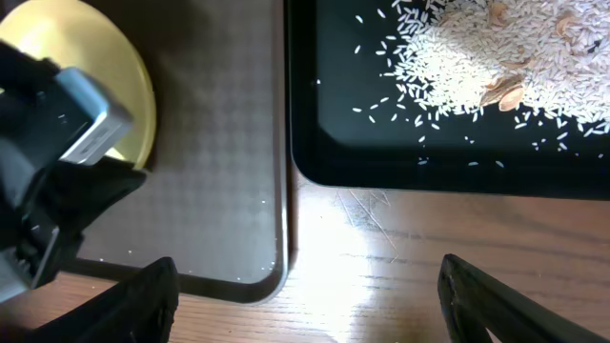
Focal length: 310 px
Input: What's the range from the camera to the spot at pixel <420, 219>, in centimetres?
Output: 24.2 centimetres
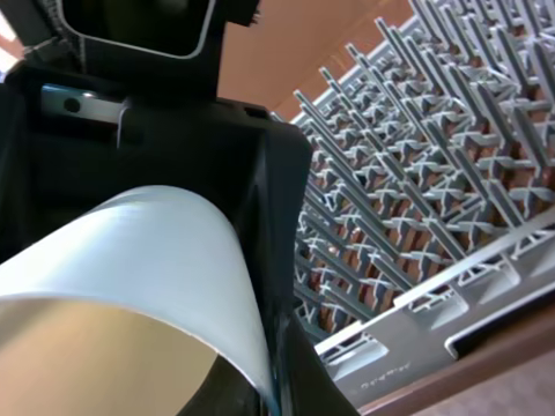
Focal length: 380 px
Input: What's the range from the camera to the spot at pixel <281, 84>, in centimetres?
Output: 75.9 centimetres
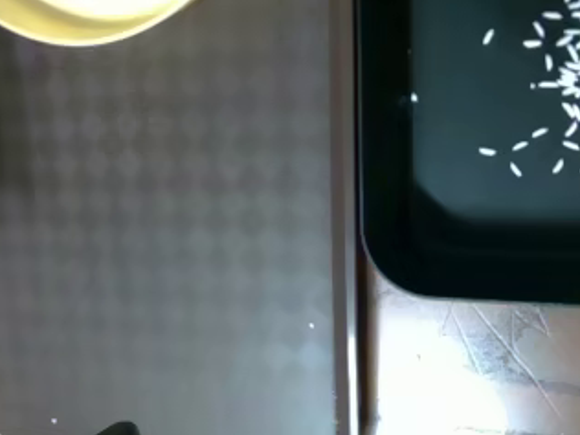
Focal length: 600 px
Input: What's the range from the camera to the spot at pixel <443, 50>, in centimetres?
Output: 23.0 centimetres
